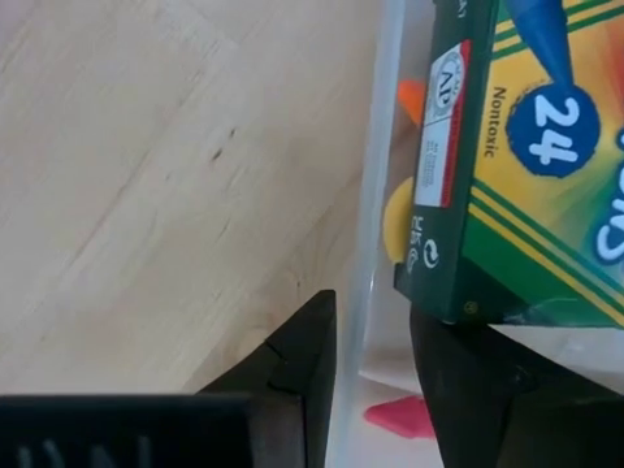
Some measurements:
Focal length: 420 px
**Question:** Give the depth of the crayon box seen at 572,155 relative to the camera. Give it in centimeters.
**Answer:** about 7.2 centimetres

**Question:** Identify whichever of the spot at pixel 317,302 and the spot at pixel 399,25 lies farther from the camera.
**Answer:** the spot at pixel 399,25

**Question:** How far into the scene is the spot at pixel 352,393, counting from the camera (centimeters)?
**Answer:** about 13.1 centimetres

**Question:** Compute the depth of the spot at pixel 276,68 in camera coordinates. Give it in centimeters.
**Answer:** about 11.7 centimetres

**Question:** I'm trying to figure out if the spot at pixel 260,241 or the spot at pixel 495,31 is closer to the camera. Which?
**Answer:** the spot at pixel 495,31

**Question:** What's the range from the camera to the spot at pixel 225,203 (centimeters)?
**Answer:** about 12.2 centimetres

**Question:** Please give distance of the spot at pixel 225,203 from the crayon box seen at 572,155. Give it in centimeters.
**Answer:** about 8.7 centimetres

